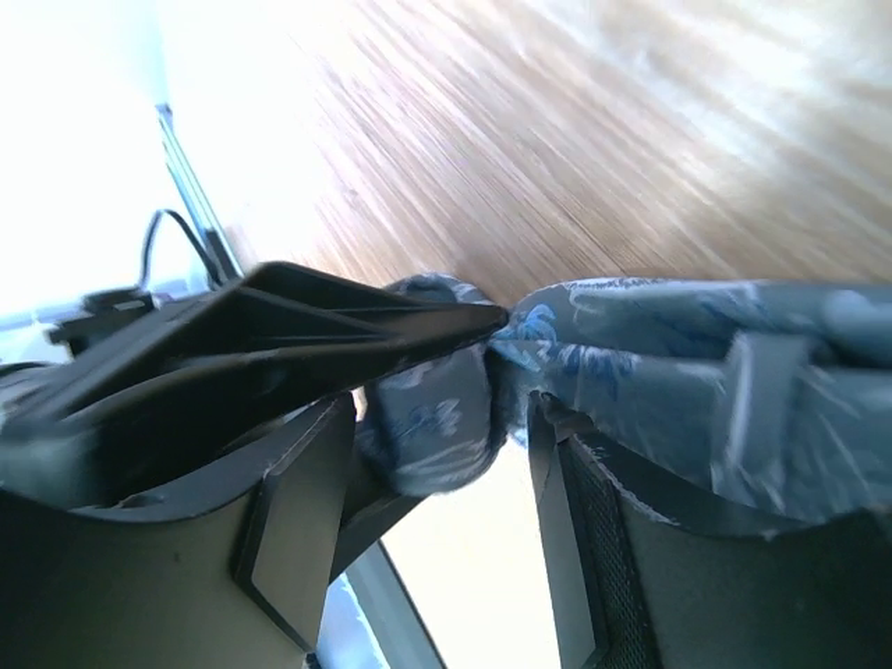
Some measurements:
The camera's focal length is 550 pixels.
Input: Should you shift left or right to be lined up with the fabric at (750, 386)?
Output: Should be right.
